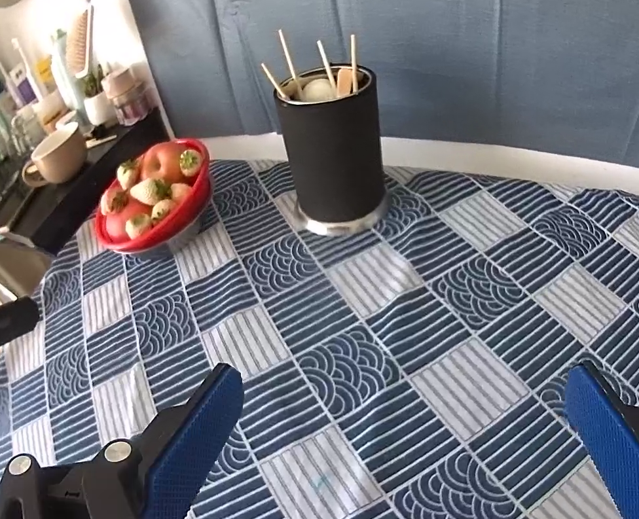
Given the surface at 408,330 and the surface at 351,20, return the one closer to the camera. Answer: The surface at 408,330.
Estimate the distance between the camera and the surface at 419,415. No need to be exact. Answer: 301 mm.
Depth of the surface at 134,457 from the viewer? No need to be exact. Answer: 74 mm.
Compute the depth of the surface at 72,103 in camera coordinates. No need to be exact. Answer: 695 mm.
